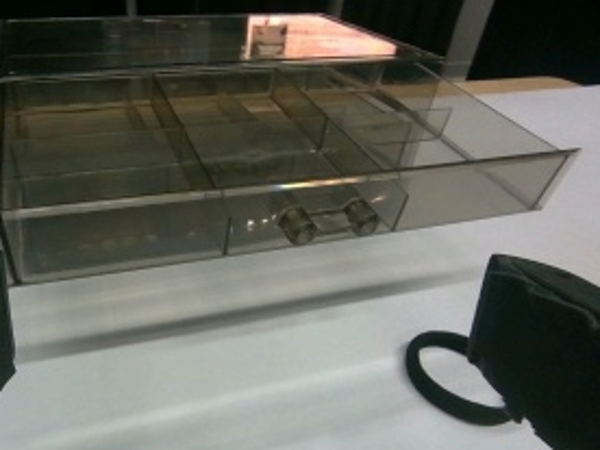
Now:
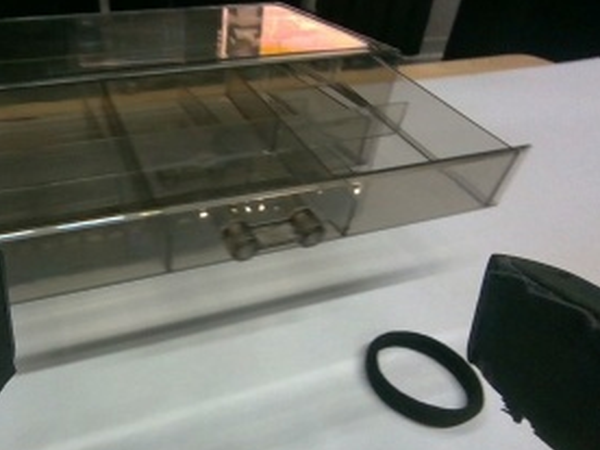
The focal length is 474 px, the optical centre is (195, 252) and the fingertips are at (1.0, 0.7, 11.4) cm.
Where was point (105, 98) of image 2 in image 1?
[156, 93]
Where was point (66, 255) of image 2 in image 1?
[121, 235]
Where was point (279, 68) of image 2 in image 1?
[322, 73]
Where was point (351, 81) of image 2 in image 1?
[391, 88]
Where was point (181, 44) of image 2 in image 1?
[227, 46]
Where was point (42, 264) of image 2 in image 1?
[97, 241]
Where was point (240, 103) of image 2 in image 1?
[284, 104]
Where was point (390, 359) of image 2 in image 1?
[430, 358]
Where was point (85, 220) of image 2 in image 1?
[151, 196]
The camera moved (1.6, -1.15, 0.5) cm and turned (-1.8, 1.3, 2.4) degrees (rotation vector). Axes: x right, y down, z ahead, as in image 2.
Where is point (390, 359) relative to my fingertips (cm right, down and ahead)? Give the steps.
Match in image 1: (430, 358)
Lens distortion: small
With the camera's turn undone = (430, 358) rotated by (1.8, -1.3, -2.4) degrees = (419, 332)
Parallax in x = 419 - 390 = 29 px
Pixels from centre = 419 - 195 = 224 px
Depth = (focal length · move right - pixels from centre · move ahead) / parallax = (474 · 1.6 - 224 · 0.5) / 29 = (758.4 - 112) / 29 = 646.4 / 29 = 22.3 cm
Right of the camera = (x - centre x) · depth / focal length = (390 - 195) · 22.3 / 474 = 9.2 cm
Down from the camera = (y - centre y) · depth / focal length = (359 - 252) · 22.3 / 474 = 5.0 cm
From the fingertips = (right, down, depth) - fingertips = (9.2, 5.0, 22.3) - (1.0, 0.7, 11.4) = (8.2, 4.3, 10.9) cm
If I closed now, would that point be between the fingertips? no
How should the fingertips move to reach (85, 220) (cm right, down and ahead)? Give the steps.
Match in image 1: (151, 196)
Lens distortion: small
With the camera's turn undone = (151, 196) rotated by (1.8, -1.3, -2.4) degrees = (137, 183)
Parallax in x = 137 - 85 = 52 px
Pixels from centre = 137 - 195 = -58 px
Depth = (focal length · move right - pixels from centre · move ahead) / parallax = (474 · 1.6 - (-58) · 0.5) / 52 = (758.4 - (-29)) / 52 = 787.4 / 52 = 15.1 cm
Right of the camera = (x - centre x) · depth / focal length = (85 - 195) · 15.1 / 474 = -3.5 cm
Down from the camera = (y - centre y) · depth / focal length = (220 - 252) · 15.1 / 474 = -1.0 cm
From the fingertips = (right, down, depth) - fingertips = (-3.5, -1.0, 15.1) - (1.0, 0.7, 11.4) = (-4.5, -1.7, 3.7) cm
If I closed now, would that point be between the fingertips? no
